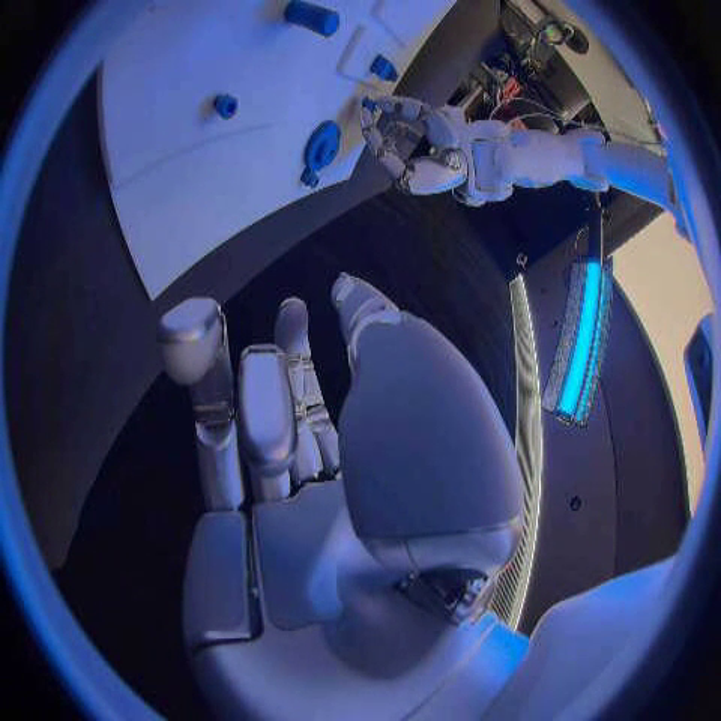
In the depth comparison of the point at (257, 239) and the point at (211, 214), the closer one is the point at (211, 214).
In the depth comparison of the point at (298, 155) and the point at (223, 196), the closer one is the point at (223, 196).
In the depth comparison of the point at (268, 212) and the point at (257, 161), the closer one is the point at (257, 161).
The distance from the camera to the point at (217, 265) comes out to 21.1 centimeters.
